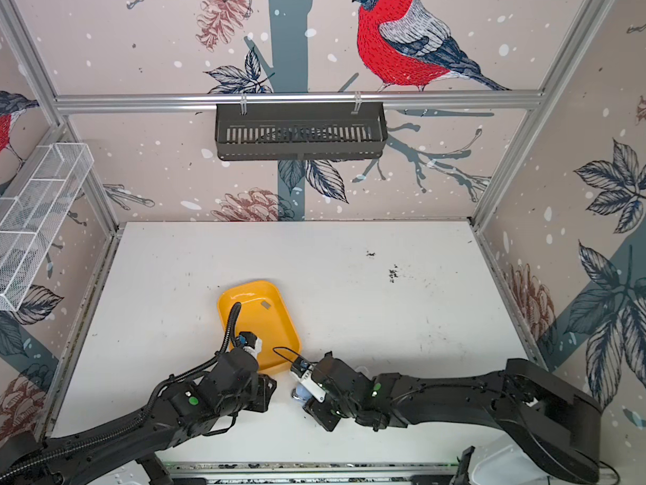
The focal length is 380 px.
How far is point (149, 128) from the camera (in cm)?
102.9
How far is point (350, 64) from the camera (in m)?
0.905
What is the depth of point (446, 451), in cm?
80.0
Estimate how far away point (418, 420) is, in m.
0.587
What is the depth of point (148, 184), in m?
1.183
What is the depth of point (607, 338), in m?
0.772
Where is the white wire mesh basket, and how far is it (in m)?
(0, 268), 0.726 m
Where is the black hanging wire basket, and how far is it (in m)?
(299, 131), 1.058 m
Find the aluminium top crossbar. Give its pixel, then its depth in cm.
(45, 102), 92.6 cm
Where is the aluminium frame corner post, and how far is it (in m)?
(7, 10), 0.777 m
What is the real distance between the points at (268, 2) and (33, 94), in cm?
58.3
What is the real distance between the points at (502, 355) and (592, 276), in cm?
27.2
